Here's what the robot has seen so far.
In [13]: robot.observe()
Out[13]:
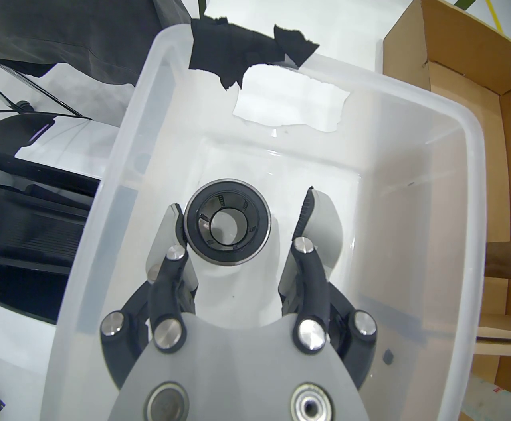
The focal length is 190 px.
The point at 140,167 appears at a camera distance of 4.0 inches.
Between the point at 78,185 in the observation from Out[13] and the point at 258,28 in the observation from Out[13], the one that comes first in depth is the point at 258,28 in the observation from Out[13].
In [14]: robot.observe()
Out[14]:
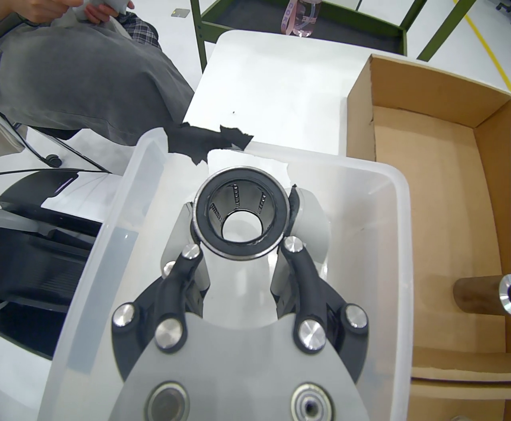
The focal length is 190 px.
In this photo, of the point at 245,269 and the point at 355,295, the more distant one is the point at 245,269.
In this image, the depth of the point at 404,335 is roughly 3.8 inches.
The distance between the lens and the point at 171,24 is 47.8 inches.
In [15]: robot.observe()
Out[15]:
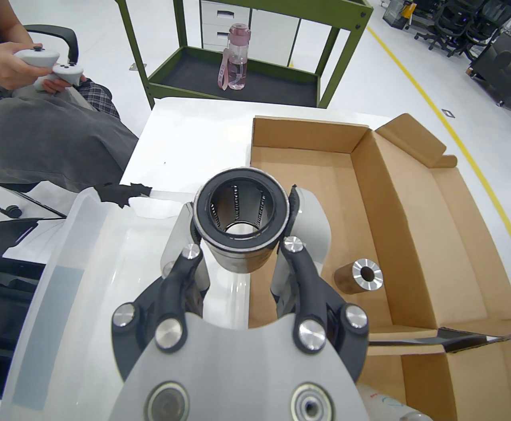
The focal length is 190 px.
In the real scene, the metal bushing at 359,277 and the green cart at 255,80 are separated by 34.1 inches, point to point.
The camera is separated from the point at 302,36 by 82.9 inches.
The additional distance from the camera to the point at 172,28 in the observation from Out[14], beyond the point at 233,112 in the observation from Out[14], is 36.4 inches.
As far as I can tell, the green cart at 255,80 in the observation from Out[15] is 32.1 inches from the camera.
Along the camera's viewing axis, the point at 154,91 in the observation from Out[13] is 3.9 inches out.
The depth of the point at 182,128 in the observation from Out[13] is 7.2 inches.
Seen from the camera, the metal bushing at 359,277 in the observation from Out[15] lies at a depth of 8.8 inches.
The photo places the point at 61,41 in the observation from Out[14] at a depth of 11.0 inches.
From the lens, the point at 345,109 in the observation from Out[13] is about 4.9 inches away.
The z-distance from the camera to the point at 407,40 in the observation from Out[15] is 98.5 inches.
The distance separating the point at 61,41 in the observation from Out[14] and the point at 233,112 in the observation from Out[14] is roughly 12.7 inches.
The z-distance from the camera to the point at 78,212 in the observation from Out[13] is 17.7 inches.
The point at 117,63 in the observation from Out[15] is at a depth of 56.9 inches.
